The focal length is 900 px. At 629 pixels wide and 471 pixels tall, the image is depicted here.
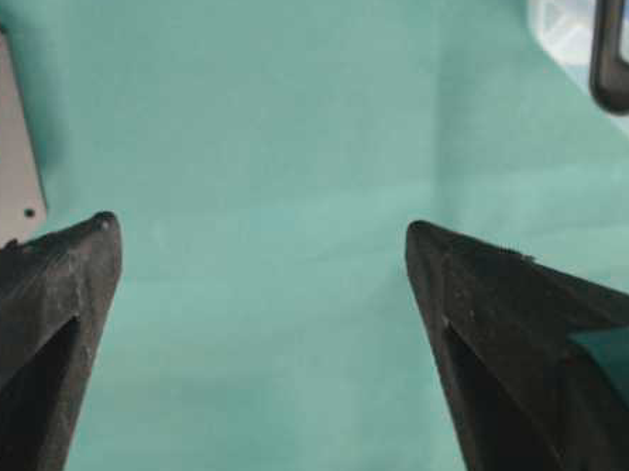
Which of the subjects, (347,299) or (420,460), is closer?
(347,299)

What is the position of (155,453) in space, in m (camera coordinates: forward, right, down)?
(0.525, -0.091, 0.125)

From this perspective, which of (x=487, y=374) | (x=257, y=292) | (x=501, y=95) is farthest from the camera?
(x=257, y=292)

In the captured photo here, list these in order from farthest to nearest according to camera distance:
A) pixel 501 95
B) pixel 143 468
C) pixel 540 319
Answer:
pixel 143 468, pixel 501 95, pixel 540 319

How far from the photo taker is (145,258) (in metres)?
0.454

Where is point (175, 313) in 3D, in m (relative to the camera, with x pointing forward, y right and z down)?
(0.474, -0.072, 0.041)

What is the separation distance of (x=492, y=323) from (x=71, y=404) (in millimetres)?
66

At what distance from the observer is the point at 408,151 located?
444 mm

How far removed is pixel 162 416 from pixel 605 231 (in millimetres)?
260

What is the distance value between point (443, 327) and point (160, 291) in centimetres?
33.2

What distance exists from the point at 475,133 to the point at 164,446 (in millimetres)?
250

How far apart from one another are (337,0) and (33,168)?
15.5 centimetres

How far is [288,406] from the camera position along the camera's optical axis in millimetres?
519

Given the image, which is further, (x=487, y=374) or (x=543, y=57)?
(x=543, y=57)

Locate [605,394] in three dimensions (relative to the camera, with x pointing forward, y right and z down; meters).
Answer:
(0.095, 0.030, 0.016)

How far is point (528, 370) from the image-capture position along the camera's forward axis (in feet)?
0.365

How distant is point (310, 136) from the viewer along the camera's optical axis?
1.416 feet

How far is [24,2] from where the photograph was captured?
0.377 metres

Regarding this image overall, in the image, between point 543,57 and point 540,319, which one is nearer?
point 540,319

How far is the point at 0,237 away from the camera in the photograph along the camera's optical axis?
408 millimetres

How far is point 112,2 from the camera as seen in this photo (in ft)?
1.258

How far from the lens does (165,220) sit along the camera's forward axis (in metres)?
0.444

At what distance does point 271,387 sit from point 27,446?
384 mm
